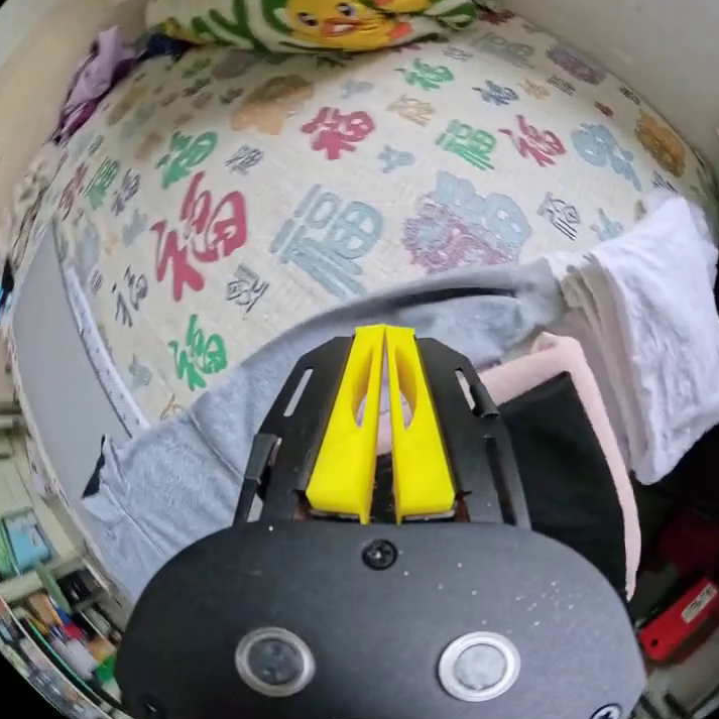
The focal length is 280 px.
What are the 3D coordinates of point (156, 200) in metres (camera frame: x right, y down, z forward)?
(-0.389, -0.285, 0.403)

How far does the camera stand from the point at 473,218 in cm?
32.3

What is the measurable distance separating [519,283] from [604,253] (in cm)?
10.4

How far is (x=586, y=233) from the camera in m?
0.298

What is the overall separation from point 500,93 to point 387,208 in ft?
1.126

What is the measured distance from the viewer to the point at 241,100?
15.24 inches

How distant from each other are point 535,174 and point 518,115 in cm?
13.9

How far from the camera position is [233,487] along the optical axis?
0.362 meters

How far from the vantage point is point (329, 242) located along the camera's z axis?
348 millimetres

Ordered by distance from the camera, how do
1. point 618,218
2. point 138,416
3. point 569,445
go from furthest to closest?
point 138,416 > point 618,218 > point 569,445

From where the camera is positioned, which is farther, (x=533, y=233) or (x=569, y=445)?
(x=533, y=233)

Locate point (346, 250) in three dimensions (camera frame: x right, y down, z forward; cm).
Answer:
(-1.8, -13.8, 34.5)

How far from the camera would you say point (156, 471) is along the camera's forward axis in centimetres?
38.2

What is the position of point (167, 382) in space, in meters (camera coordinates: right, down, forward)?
(-0.296, 0.040, 0.386)

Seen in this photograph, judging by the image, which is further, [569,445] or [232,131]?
[232,131]

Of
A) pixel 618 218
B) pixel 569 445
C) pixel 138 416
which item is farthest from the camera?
pixel 138 416

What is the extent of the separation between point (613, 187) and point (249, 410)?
0.665 meters

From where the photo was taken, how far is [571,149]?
0.302m

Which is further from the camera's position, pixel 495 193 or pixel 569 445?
pixel 495 193

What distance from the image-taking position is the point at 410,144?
1.110 feet

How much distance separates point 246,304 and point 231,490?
10.27 inches

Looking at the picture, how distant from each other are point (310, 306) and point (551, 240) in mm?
338

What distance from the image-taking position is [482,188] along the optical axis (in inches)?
12.68
